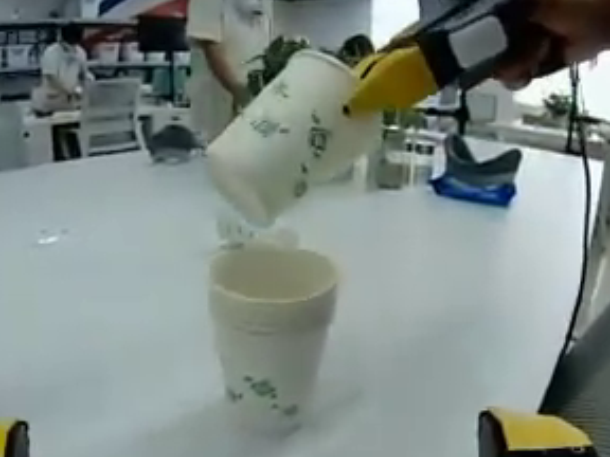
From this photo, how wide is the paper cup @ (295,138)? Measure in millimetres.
About 56 mm.
